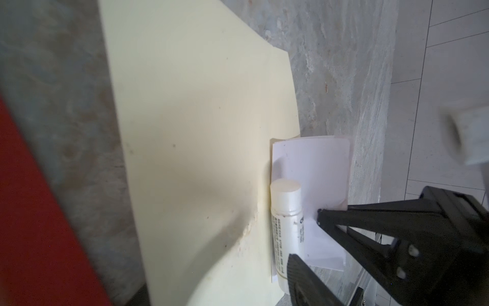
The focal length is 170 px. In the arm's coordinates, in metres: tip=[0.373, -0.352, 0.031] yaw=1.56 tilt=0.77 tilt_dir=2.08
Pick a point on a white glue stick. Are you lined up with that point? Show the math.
White glue stick: pixel (287, 217)
Going straight down, the gripper lands at: (214, 245)
Gap right in the picture ≈ 0.052 m
Gap up in the picture ≈ 0.010 m
Picture right, in the arm's axes = (cos(yaw), sin(yaw)) = (cos(1.56), sin(1.56)) = (0.011, 1.000)
Picture up, in the arm's axes = (-sin(yaw), cos(yaw)) = (-1.000, 0.011)
Move = gap right · picture right + gap up · picture up = 0.052 · (0.011, 1.000) + 0.010 · (-1.000, 0.011) = (-0.009, 0.052) m
Target = tip + move = (0.373, -0.352) + (-0.009, 0.052) = (0.364, -0.300) m
Distance to move = √((-0.009)² + 0.052²) = 0.053 m
Lined up (within 0.02 m)? 0.053 ≥ 0.02, so no
